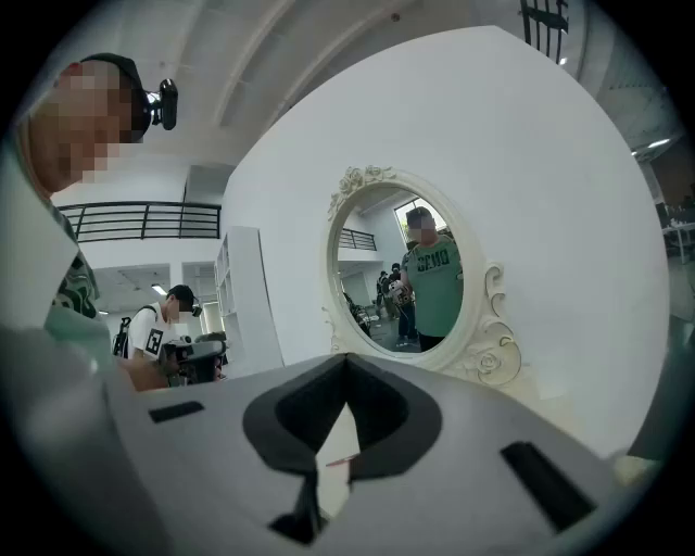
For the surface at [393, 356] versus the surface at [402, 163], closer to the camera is the surface at [402, 163].
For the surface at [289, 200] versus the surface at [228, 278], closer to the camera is the surface at [289, 200].
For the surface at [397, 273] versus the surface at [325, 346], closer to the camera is the surface at [397, 273].
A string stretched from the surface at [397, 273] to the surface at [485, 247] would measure 26.1 cm.
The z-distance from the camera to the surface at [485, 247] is 30.7 cm.
